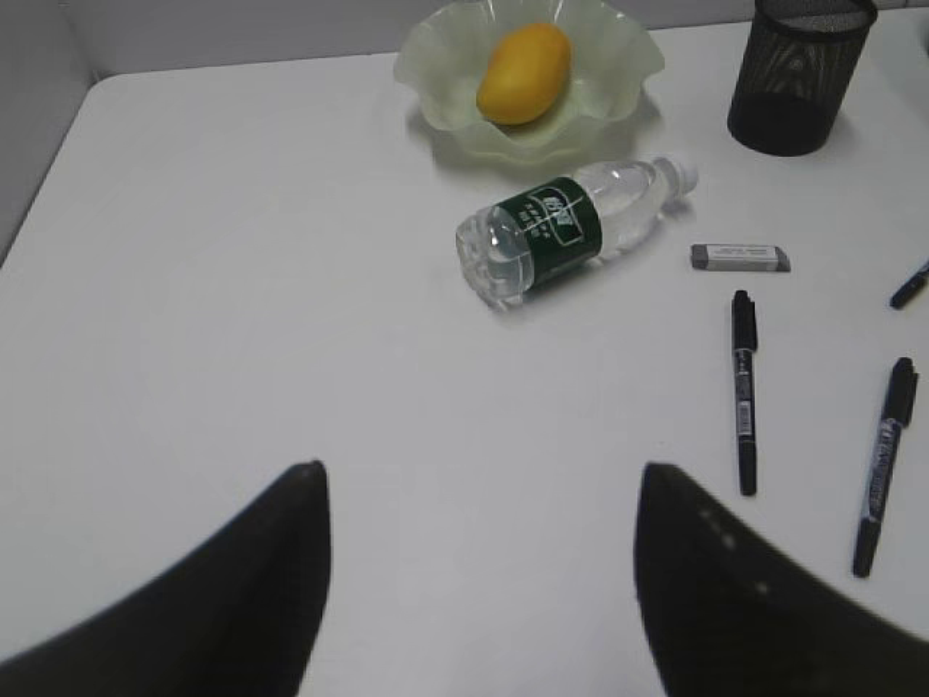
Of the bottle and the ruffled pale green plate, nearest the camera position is the bottle.
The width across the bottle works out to 55 mm.
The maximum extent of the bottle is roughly 183 mm.
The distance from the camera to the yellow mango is 556 mm.
